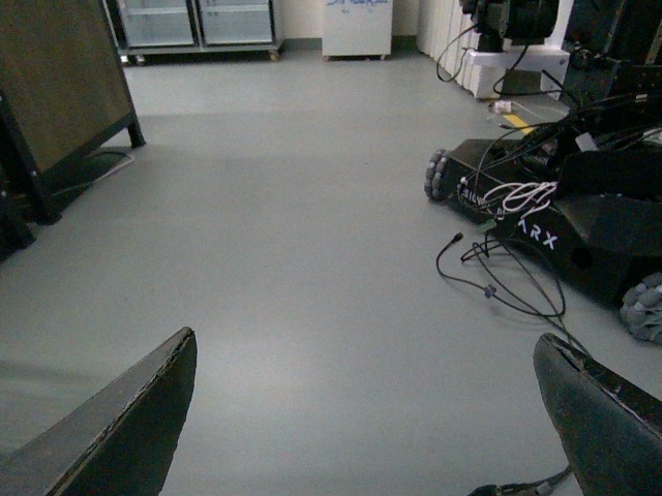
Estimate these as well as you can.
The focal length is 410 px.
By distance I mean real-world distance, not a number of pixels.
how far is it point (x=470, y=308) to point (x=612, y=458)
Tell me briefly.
Around 80.1 centimetres, point to point.
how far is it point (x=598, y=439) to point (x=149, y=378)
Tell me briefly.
Somewhere around 8.8 centimetres.
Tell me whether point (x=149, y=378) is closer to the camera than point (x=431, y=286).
Yes.
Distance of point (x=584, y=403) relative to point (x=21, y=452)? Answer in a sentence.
My estimate is 10.1 centimetres.
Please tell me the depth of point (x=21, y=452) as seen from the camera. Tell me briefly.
6.2 centimetres from the camera.
